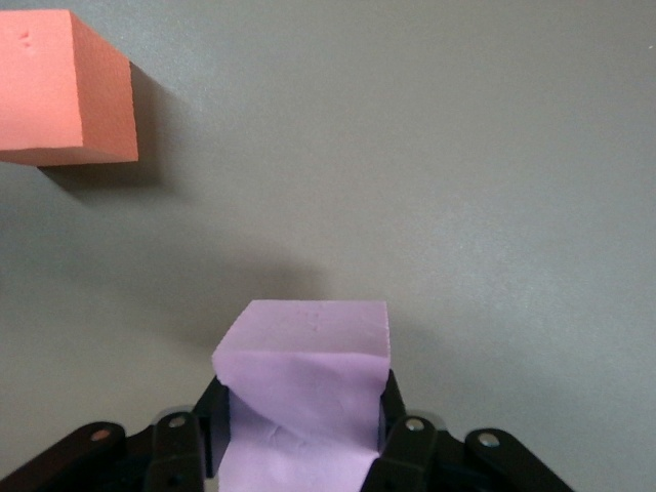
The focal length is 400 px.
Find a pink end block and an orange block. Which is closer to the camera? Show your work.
Pink end block: at (301, 364), depth ≈ 13.5 cm
Orange block: at (67, 110), depth ≈ 17.7 cm
Comparison: 13.5 < 17.7
Answer: pink end block
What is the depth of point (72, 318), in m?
0.246
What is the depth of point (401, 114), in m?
0.240
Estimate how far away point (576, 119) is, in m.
0.245
